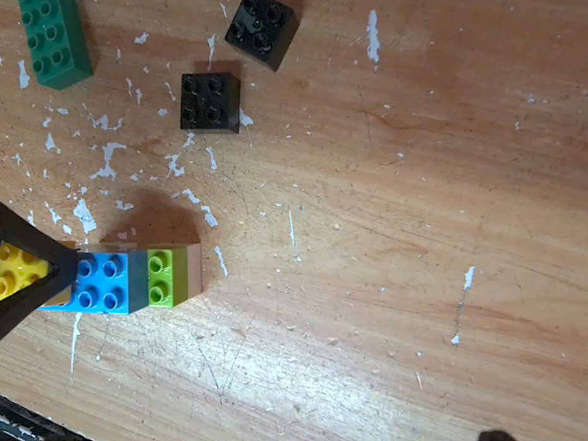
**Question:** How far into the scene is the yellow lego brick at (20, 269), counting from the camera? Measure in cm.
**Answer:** 21.2cm.

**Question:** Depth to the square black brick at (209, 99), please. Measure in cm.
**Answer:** 25.9cm.

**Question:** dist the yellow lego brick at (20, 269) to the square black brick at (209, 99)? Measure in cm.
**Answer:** 13.5cm.

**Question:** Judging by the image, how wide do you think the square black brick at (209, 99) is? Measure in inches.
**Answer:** 1.4in.

